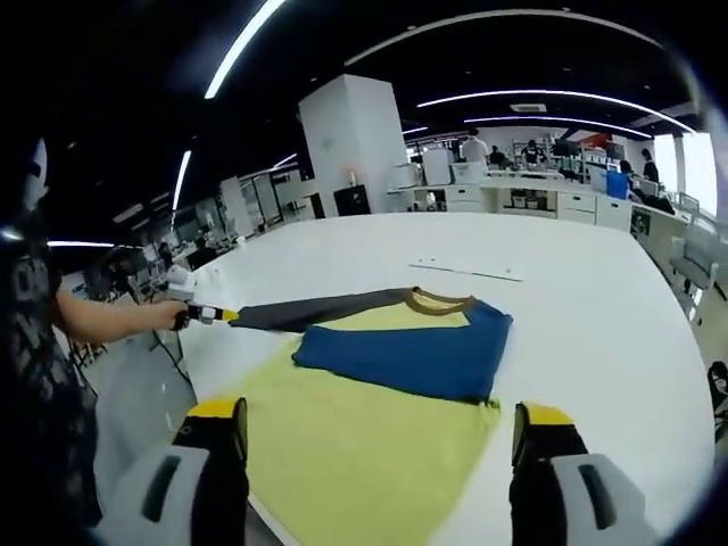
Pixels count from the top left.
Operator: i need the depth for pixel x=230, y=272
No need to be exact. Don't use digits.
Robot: One thousand eight millimetres.
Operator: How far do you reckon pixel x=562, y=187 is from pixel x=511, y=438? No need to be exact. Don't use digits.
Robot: Two thousand six hundred eighty-four millimetres.
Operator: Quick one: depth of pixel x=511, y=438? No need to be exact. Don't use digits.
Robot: One hundred eighty-nine millimetres.
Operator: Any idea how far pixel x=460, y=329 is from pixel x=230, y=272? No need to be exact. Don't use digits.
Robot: One thousand seventy-one millimetres.
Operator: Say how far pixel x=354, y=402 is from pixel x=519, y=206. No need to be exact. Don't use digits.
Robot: Four thousand nine hundred twelve millimetres.
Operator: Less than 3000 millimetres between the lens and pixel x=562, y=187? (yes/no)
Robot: Yes.
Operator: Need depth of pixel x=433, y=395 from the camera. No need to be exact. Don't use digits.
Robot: Two hundred sixty-seven millimetres.
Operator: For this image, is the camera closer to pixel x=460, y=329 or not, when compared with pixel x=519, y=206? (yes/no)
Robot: Yes.
